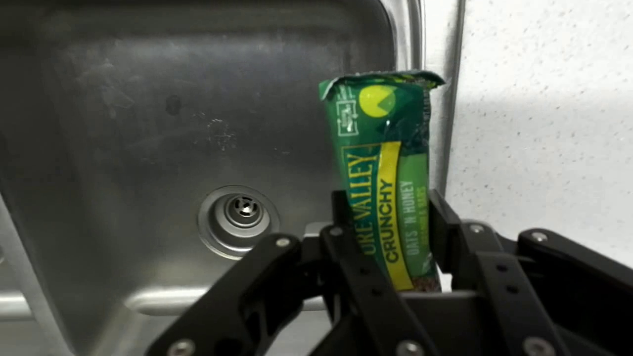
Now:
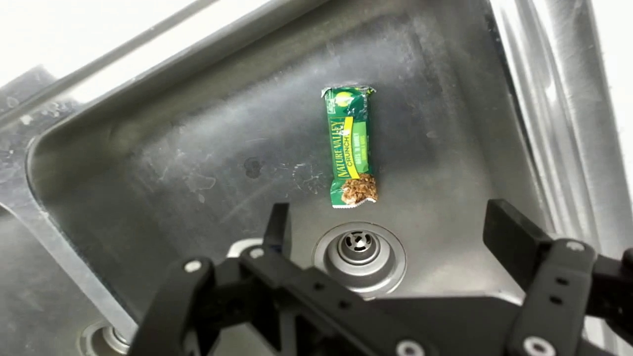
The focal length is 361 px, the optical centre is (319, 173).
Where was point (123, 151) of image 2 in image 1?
[49, 37]
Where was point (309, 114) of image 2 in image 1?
[242, 81]
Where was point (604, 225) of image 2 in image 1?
hidden
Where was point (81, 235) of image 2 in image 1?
out of view
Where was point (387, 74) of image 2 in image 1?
[318, 76]
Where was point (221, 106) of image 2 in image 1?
[165, 39]
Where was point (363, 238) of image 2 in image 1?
[250, 205]
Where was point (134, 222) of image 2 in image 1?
[35, 109]
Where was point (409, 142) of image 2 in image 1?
[315, 137]
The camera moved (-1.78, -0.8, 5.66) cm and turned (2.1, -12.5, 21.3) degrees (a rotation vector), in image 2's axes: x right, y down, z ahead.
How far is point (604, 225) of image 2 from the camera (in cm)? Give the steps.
Same point in image 1: hidden, so can't triangulate
Depth by eye ≈ 25.9 cm
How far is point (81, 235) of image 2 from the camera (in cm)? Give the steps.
Same point in image 1: out of view, so can't triangulate
Depth by eye ≈ 31.4 cm
